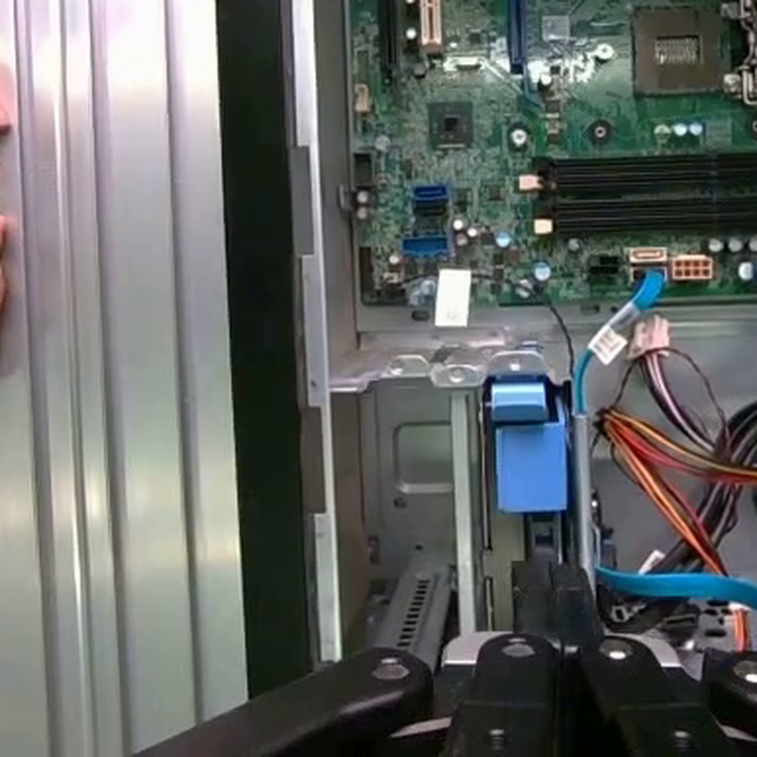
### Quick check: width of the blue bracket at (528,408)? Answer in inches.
0.8 in

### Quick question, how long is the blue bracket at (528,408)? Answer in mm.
39 mm

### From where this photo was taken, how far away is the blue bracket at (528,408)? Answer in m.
0.231 m

